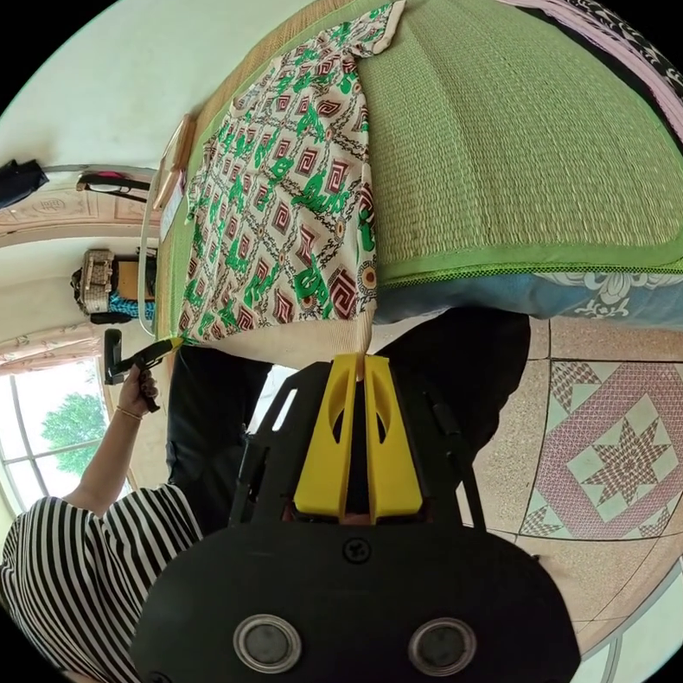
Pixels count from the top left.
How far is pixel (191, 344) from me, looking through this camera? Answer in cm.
61.4
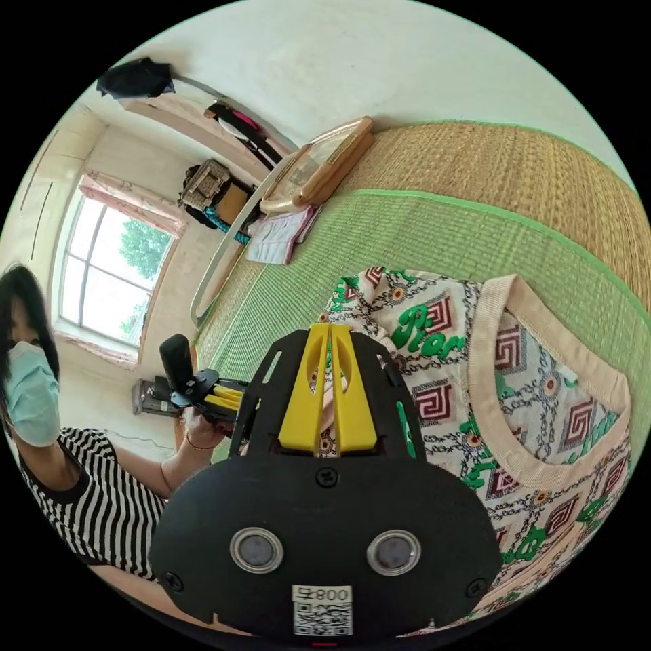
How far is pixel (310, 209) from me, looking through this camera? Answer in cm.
45.5
